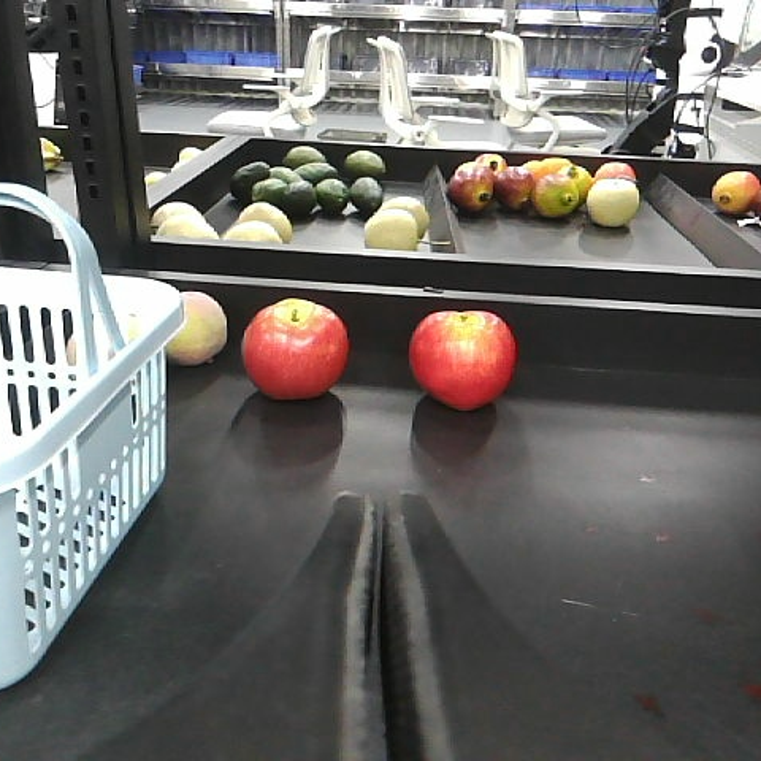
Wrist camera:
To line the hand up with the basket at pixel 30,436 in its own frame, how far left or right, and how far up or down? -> left: 15.9 cm, then down: 9.5 cm
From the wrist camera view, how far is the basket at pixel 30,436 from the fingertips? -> 29.5 cm
